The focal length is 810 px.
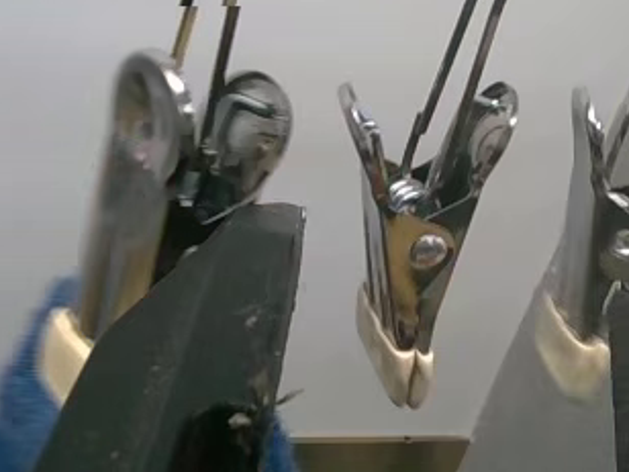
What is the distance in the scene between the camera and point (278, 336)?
0.257 feet

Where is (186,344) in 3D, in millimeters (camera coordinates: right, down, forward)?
(-11, 9, 72)

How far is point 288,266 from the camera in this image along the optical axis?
87 mm

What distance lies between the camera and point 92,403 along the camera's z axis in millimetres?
69

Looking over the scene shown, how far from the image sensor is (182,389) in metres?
0.068

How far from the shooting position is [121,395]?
0.227 ft

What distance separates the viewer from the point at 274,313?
0.261 feet

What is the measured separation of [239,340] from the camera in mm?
74

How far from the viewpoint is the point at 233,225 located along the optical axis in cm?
9.3

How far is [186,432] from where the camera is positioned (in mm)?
66
